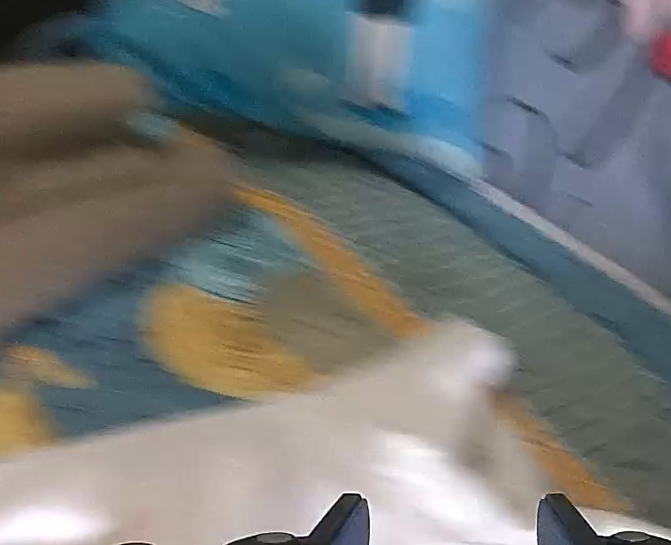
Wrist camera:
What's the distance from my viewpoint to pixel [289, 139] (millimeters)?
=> 488 mm.
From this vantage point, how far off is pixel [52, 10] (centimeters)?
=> 40.2 cm.
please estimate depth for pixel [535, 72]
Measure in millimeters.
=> 480 mm.
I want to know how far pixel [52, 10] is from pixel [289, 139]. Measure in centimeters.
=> 21.2 cm.
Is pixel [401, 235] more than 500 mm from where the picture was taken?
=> No.
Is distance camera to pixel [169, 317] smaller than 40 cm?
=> Yes.
